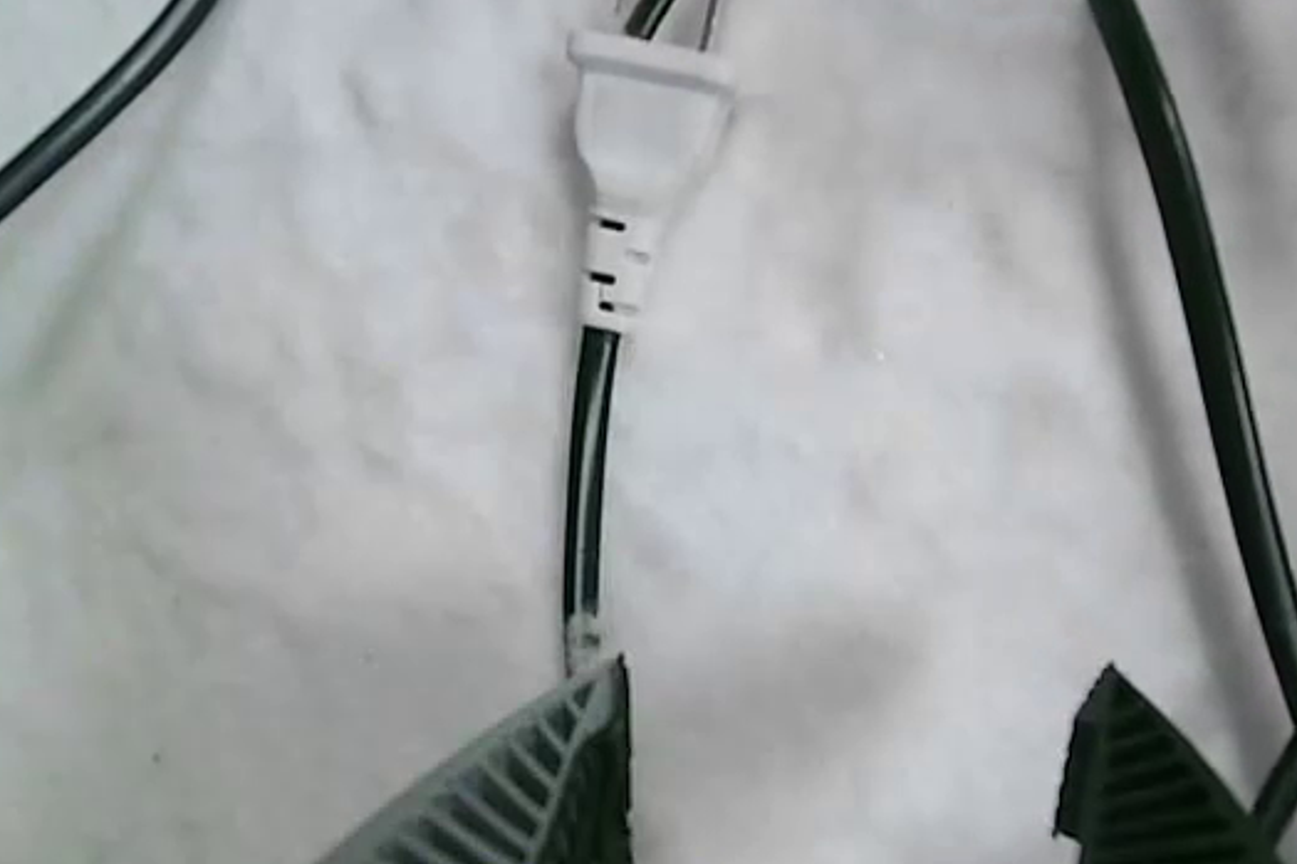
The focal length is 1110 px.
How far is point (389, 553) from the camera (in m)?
0.16
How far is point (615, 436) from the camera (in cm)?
15.7
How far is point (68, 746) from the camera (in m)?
0.17
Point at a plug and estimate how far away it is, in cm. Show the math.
Position in the image: (654, 107)
Edges: (579, 146), (722, 140)
Span in the image = √((722 − 579)² + (146 − 140)²) = 143 px
Actual span ≈ 1.9 cm
Distance = focal length × actual span ÷ span in the image = 1110 × 1.9 ÷ 143 = 14.7 cm
